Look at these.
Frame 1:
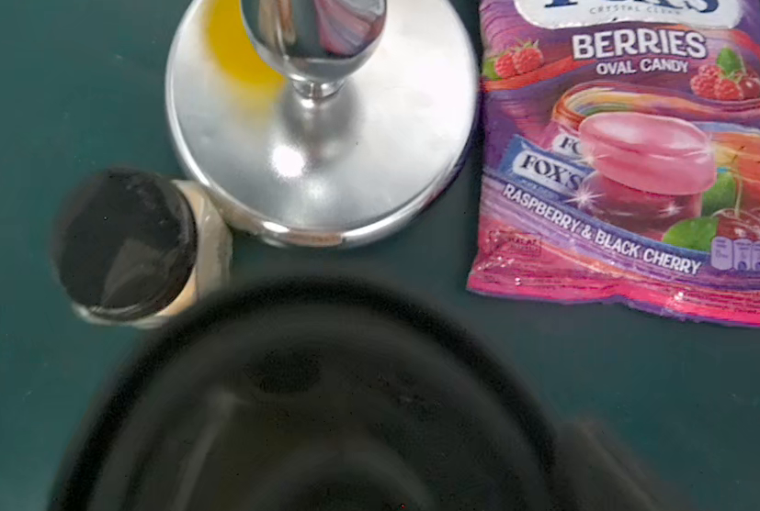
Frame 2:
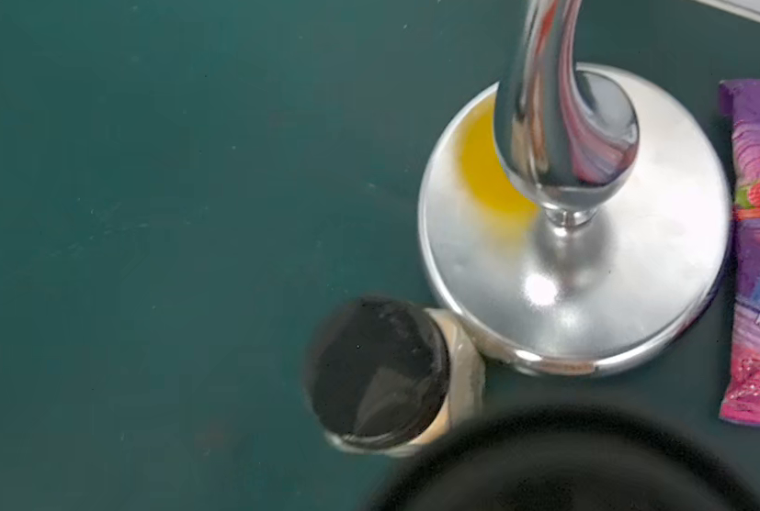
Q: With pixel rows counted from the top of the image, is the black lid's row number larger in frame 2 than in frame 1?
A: yes
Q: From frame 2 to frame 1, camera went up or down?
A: down
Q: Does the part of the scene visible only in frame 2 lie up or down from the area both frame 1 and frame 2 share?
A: up
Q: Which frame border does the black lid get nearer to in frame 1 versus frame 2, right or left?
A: left
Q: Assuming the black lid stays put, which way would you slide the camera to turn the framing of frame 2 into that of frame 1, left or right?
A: right
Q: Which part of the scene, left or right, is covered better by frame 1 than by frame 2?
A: right
